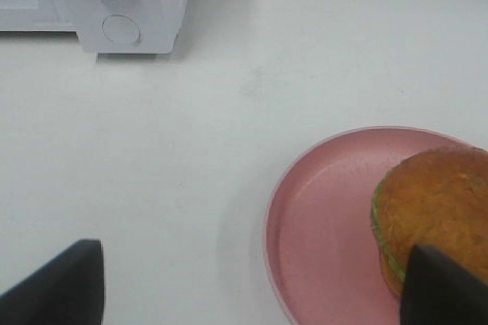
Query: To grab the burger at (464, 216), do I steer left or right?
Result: right
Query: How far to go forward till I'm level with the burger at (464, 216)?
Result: 145 mm
